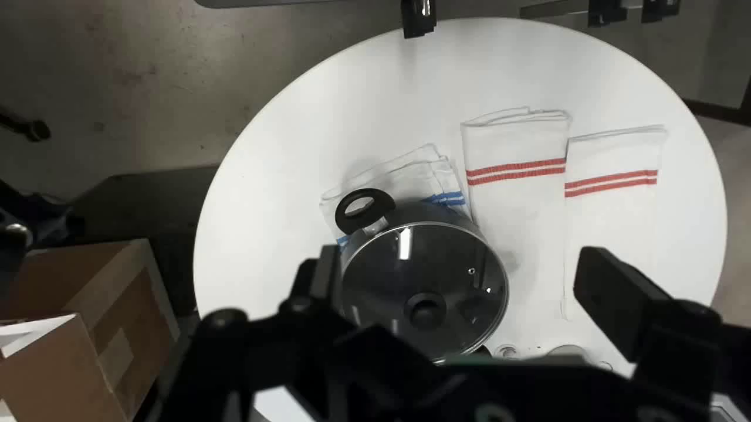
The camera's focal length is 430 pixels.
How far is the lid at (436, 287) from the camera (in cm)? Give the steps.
Physical span ≈ 23.3 cm
Edge pixels: (357, 250), (500, 318)
Apparent span = √((500 − 357)² + (318 − 250)²) = 158 px
Depth = focal length × physical span / apparent span = 430 × 23.3 / 158 = 63.4 cm
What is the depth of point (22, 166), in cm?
145.5
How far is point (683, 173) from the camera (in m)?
0.677
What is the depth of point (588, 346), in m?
0.817
